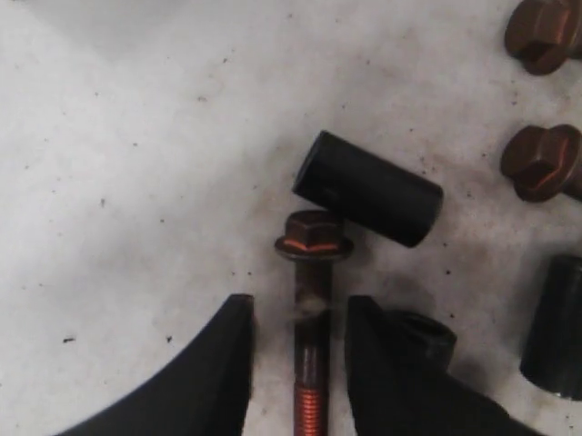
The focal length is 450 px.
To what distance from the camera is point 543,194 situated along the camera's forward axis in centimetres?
10.8

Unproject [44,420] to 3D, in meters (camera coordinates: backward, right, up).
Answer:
(-0.134, -0.073, -0.066)

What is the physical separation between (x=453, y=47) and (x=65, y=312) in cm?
12.7

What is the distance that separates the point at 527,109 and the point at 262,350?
0.097 metres

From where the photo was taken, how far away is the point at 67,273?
127mm

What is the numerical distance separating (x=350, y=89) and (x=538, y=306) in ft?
0.250

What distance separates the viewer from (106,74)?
0.386ft

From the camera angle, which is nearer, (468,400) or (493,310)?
(468,400)

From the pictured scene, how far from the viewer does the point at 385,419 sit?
77 mm

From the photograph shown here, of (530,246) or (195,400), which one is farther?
(530,246)

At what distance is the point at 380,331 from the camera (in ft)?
0.304

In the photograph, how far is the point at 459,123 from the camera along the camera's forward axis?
0.118 meters

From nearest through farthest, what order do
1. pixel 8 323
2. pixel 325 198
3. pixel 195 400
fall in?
1. pixel 195 400
2. pixel 325 198
3. pixel 8 323

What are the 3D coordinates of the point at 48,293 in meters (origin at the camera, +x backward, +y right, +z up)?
(-0.128, -0.068, -0.027)

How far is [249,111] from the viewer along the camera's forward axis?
0.119 meters

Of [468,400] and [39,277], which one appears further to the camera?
[39,277]

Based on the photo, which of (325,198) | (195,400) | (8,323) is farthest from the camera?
(8,323)

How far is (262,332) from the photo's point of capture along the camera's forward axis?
128mm

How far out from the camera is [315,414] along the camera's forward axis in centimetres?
12.4

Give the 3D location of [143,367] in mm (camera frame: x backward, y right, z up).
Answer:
(-131, -43, -49)

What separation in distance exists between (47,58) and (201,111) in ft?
0.136

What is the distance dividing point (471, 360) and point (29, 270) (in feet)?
0.416
